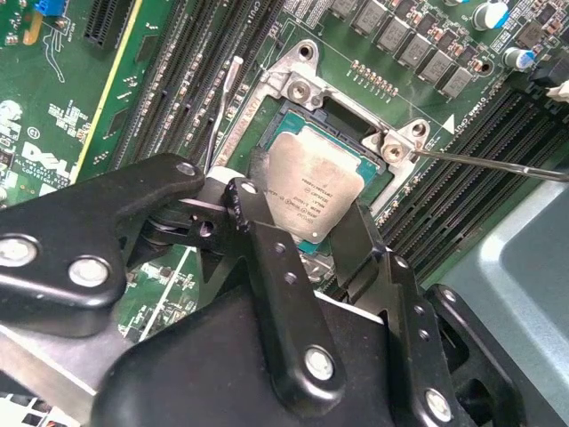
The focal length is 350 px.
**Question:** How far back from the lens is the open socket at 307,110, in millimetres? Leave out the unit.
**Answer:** 143

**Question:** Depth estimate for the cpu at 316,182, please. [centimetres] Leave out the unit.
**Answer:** 15

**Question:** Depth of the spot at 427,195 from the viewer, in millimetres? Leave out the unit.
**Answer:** 162

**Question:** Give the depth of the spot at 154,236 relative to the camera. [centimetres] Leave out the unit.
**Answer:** 10

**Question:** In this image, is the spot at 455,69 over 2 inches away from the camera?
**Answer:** yes

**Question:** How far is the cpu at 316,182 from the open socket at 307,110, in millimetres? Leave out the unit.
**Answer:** 30

